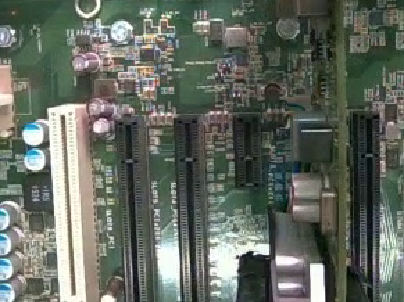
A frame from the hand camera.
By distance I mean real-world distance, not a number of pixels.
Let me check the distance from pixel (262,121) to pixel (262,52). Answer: 2.4cm
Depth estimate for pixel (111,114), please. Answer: 19.5cm
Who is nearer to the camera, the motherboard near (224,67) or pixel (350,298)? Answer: Pixel (350,298)
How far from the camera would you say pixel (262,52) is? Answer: 18.8cm
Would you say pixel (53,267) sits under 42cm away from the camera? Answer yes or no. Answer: Yes
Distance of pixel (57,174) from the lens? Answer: 19.1cm
